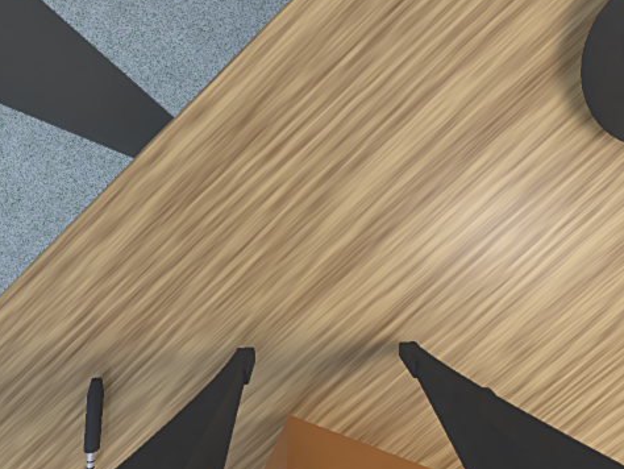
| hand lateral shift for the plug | Left: 11 cm |
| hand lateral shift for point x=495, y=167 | Right: 7 cm |
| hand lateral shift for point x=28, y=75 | Left: 21 cm |
